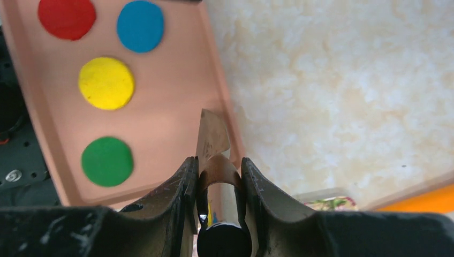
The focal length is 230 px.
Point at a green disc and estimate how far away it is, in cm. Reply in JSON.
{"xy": [106, 160], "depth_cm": 29.2}
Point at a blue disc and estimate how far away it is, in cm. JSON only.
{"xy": [141, 25], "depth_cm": 28.9}
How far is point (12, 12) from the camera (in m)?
0.269
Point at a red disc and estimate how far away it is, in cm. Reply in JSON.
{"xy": [67, 18], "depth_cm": 27.8}
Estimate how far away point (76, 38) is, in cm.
28.2
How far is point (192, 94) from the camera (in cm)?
30.5
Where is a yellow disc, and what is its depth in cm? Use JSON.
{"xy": [106, 83], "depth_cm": 28.0}
